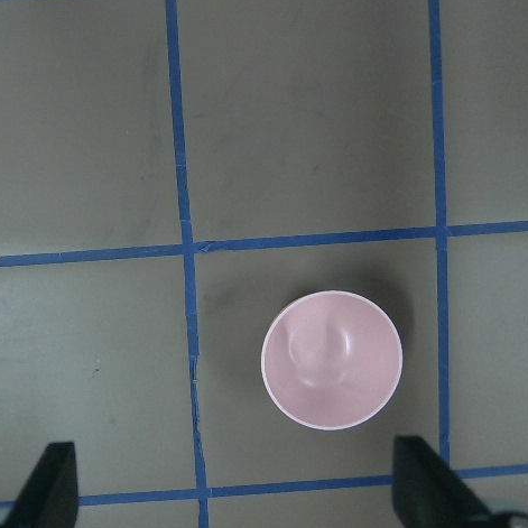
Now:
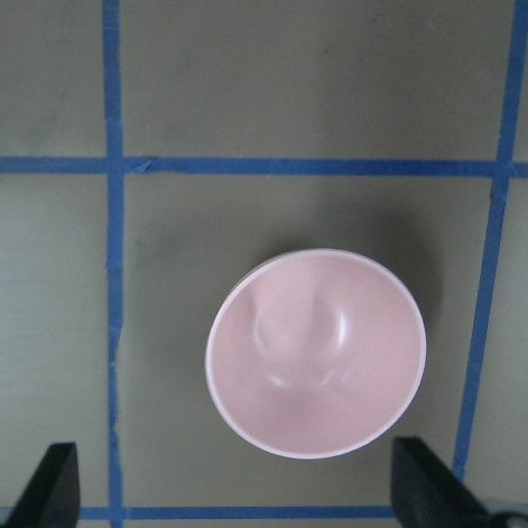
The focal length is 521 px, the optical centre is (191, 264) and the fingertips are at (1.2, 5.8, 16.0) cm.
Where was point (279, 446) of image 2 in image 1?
[315, 423]
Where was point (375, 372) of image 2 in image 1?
[372, 371]
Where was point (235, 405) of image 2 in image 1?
[283, 399]
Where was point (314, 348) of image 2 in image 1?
[330, 359]
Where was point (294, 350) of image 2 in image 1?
[316, 362]
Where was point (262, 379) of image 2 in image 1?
[298, 382]
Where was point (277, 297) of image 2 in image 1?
[301, 327]
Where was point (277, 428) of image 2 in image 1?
[311, 413]
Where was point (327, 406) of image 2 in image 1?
[342, 396]
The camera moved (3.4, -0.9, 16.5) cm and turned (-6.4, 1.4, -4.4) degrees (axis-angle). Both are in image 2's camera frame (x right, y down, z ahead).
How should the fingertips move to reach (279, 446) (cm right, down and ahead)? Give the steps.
Match in image 1: (315, 423)
Lens distortion: small
Without the rotation = (315, 423) rotated by (6.4, -1.4, 4.4) degrees = (288, 369)
Shift in y = 369 - 446 = -77 px
Pixels from centre = 369 - 264 = 105 px
Depth = (focal length × move down - pixels from centre × move ahead) / shift = (521 × (-0.9) - 105 × 16.5) / (-77) = (-468.9 - 1732.5) / (-77) = -2201.4 / (-77) = 28.6 cm
Right of the camera = (x - centre x) × depth / focal length = (279 - 191) × 28.6 / 521 = 4.8 cm
Down from the camera = (y - centre y) × depth / focal length = (446 - 264) × 28.6 / 521 = 10.0 cm
From the fingertips = (right, down, depth) - fingertips = (4.8, 10.0, 28.6) - (1.2, 5.8, 16.0) = (3.6, 4.2, 12.6) cm
Between the fingers? no
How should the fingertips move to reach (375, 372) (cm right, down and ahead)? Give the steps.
Match in image 1: (372, 371)
Lens distortion: small
Without the rotation = (372, 371) rotated by (6.4, -1.4, 4.4) degrees = (349, 324)
Shift in y = 324 - 372 = -48 px
Pixels from centre = 324 - 264 = 60 px
Depth = (focal length × move down - pixels from centre × move ahead) / shift = (521 × (-0.9) - 60 × 16.5) / (-48) = (-468.9 - 990) / (-48) = -1458.9 / (-48) = 30.4 cm
Right of the camera = (x - centre x) × depth / focal length = (375 - 191) × 30.4 / 521 = 10.7 cm
Down from the camera = (y - centre y) × depth / focal length = (372 - 264) × 30.4 / 521 = 6.3 cm
From the fingertips = (right, down, depth) - fingertips = (10.7, 6.3, 30.4) - (1.2, 5.8, 16.0) = (9.5, 0.5, 14.4) cm
Between the fingers? no
